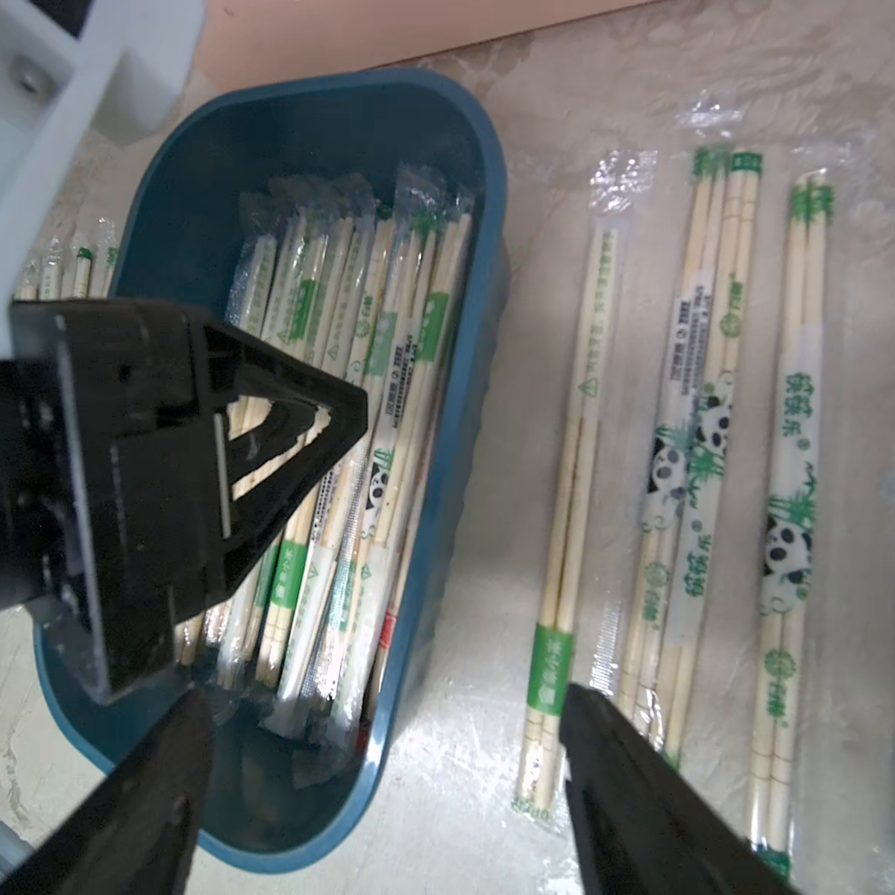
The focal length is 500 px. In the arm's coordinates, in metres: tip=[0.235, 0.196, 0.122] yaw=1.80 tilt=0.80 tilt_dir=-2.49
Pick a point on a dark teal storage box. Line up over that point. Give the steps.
Dark teal storage box: pixel (365, 122)
Where the gripper would land: (501, 656)
Gap right in the image ≈ -0.029 m
Gap up in the image ≈ 0.182 m
Image right, in the arm's axes = (cos(yaw), sin(yaw)) = (cos(1.80), sin(1.80)) = (-0.227, 0.974)
Image up, in the arm's axes = (-sin(yaw), cos(yaw)) = (-0.974, -0.227)
Move = gap right · image right + gap up · image up = -0.029 · (-0.227, 0.974) + 0.182 · (-0.974, -0.227) = (-0.171, -0.070) m
Target = tip + move = (0.235, 0.196) + (-0.171, -0.070) = (0.064, 0.126) m
Length of the move = √((-0.171)² + (-0.070)²) = 0.185 m
Lined up before moving (within 0.02 m)? 0.185 ≥ 0.02, so no
